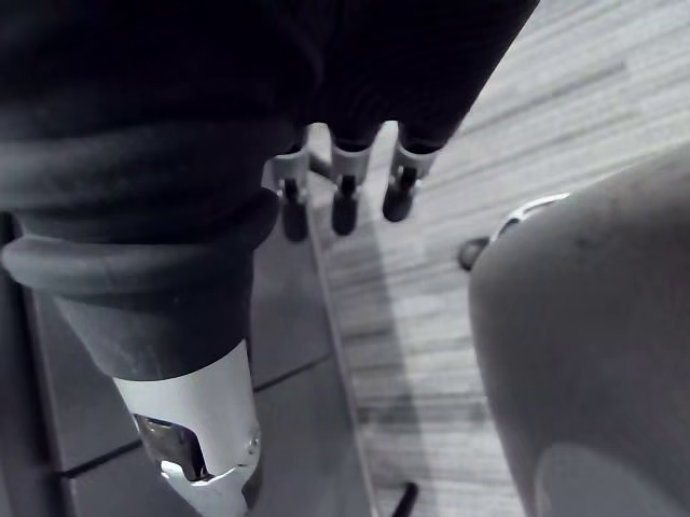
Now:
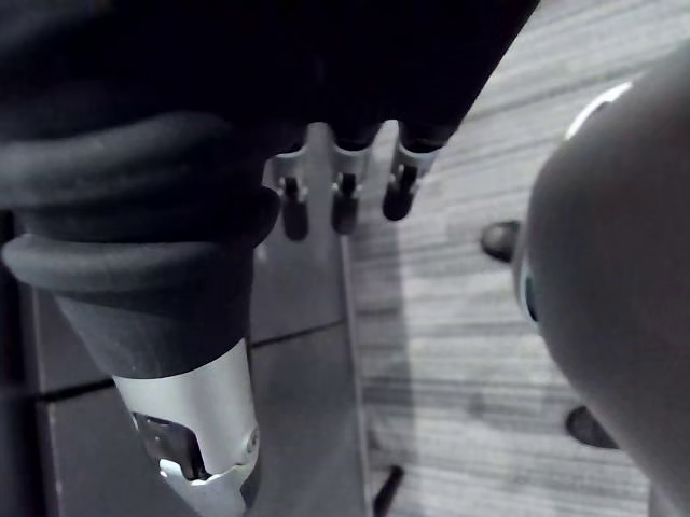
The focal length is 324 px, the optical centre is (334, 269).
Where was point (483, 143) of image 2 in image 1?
[447, 167]
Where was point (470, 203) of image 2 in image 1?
[443, 223]
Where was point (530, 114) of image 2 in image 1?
[486, 136]
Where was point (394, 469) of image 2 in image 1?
[408, 485]
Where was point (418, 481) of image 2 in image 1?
[434, 496]
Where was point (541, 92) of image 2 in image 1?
[493, 115]
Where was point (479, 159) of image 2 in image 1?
[446, 183]
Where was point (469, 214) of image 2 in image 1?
[444, 234]
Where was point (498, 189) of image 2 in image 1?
[467, 208]
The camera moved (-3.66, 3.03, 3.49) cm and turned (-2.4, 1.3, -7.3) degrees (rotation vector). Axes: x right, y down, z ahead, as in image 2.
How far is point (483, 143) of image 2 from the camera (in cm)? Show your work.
Match in image 1: (447, 167)
Lens distortion: small
Corrected for the turn = (447, 167) rotated by (2.4, -1.3, 7.3) degrees = (453, 168)
Disparity in x = 453 − 483 = -30 px
Pixels from centre = 453 − 334 = 119 px
Depth = (focal length × move right − pixels from centre × move ahead) ÷ disparity = (324 × (-3.66) − 119 × 3.49) ÷ (-30) = (-1185.84 − 415.31) ÷ (-30) = -1601.15 ÷ (-30) = 53.4 cm
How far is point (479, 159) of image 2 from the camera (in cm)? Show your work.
Match in image 1: (446, 183)
Lens distortion: small
Corrected for the turn = (446, 183) rotated by (2.4, -1.3, 7.3) degrees = (450, 184)
Disparity in x = 450 − 479 = -29 px
Pixels from centre = 450 − 334 = 116 px
Depth = (focal length × move right − pixels from centre × move ahead) ÷ disparity = (324 × (-3.66) − 116 × 3.49) ÷ (-29) = (-1185.84 − 404.84) ÷ (-29) = -1590.68 ÷ (-29) = 54.9 cm
